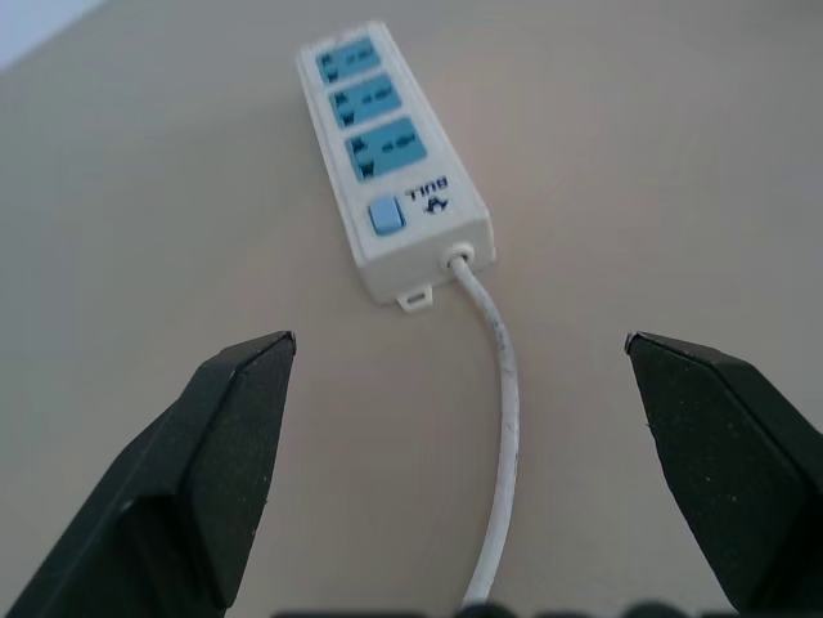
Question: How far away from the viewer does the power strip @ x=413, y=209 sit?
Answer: 19.6 centimeters from the camera.

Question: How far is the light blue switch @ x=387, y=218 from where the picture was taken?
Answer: Approximately 19.4 centimeters.

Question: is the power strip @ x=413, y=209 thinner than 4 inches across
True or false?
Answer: True

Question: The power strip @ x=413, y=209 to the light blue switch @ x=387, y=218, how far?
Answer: Approximately 1.1 centimeters.

